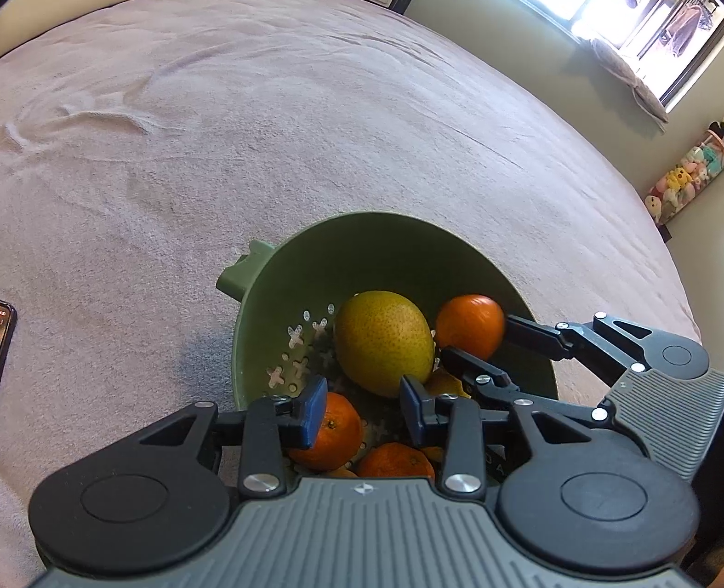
Prompt: In this picture, how far from the camera is the spot at pixel 590,398 in inches? Tell me briefly.
Response: Depth: 12.3 inches.

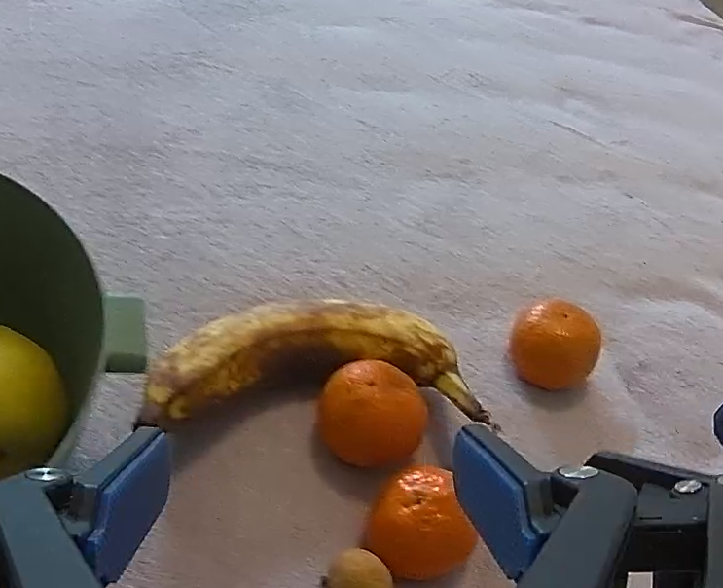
Prompt: In this picture, how far from the camera is the spot at pixel 482,211 in inches? Tell me briefly.
Response: Depth: 18.2 inches.

